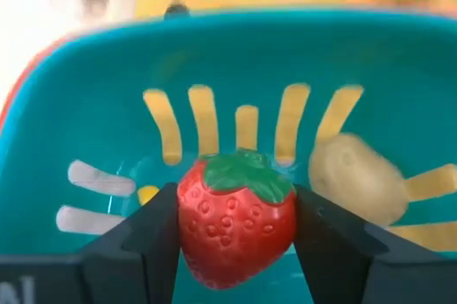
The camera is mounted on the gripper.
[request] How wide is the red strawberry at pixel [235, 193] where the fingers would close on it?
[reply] 3.7cm
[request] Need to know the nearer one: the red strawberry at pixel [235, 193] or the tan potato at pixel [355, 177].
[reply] the red strawberry
